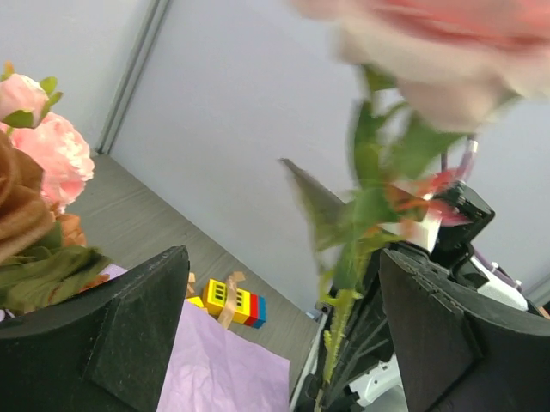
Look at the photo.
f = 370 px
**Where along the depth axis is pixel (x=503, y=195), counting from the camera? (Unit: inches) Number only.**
26.9

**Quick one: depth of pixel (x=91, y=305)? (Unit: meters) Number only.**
0.088

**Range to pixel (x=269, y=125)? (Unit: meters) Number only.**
0.835

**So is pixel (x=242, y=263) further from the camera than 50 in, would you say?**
no

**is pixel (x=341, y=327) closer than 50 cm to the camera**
yes

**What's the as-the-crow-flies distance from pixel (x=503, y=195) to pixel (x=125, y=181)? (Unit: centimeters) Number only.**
84.8

